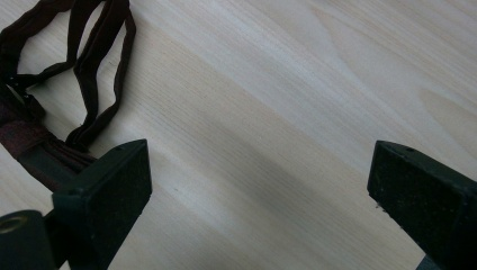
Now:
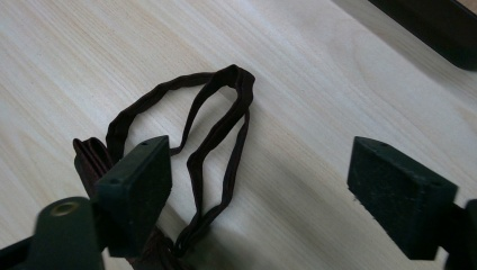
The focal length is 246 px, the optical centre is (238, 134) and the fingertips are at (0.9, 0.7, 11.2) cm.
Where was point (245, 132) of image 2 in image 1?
[130, 42]
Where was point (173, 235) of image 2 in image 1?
[62, 135]
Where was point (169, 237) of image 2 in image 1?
[58, 137]
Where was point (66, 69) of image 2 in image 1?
out of view
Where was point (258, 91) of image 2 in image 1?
[140, 5]
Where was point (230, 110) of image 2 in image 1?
[101, 16]
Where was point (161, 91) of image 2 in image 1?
[46, 10]
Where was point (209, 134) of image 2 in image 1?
[88, 42]
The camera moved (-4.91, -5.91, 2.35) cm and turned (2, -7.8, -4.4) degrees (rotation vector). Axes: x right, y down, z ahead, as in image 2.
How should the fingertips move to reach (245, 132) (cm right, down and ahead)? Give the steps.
Same point in image 1: (130, 42)
Lens distortion: small
With the camera's turn undone = (130, 42) rotated by (-2, 7.8, 4.4) degrees = (175, 49)
Parallax in y = 49 - 132 = -83 px
Pixels from centre = 49 - 134 = -85 px
Depth = (focal length × move down - pixels from centre × move ahead) / parallax = (246 × (-5.91) - (-85) × 2.35) / (-83) = (-1453.86 - (-199.75)) / (-83) = -1254.11 / (-83) = 15.1 cm
Right of the camera = (x - centre x) × depth / focal length = (245 - 238) × 15.1 / 246 = 0.4 cm
Down from the camera = (y - centre y) × depth / focal length = (132 - 134) × 15.1 / 246 = -0.1 cm
Offset = (right, down, depth) - fingertips = (0.4, -0.1, 15.1) - (0.9, 0.7, 11.2) = (-0.5, -0.8, 3.9) cm
Between the fingers? no
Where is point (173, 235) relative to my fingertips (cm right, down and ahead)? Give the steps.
Same point in image 1: (62, 135)
Lens distortion: small
With the camera's turn undone = (62, 135) rotated by (-2, 7.8, 4.4) degrees = (108, 132)
Parallax in y = 132 - 235 = -103 px
Pixels from centre = 132 - 134 = -2 px
Depth = (focal length × move down - pixels from centre × move ahead) / parallax = (246 × (-5.91) - (-2) × 2.35) / (-103) = (-1453.86 - (-4.7)) / (-103) = -1449.16 / (-103) = 14.1 cm
Right of the camera = (x - centre x) × depth / focal length = (173 - 238) × 14.1 / 246 = -3.7 cm
Down from the camera = (y - centre y) × depth / focal length = (235 - 134) × 14.1 / 246 = 5.8 cm
Offset = (right, down, depth) - fingertips = (-3.7, 5.8, 14.1) - (0.9, 0.7, 11.2) = (-4.6, 5.1, 2.9) cm
Between the fingers? no
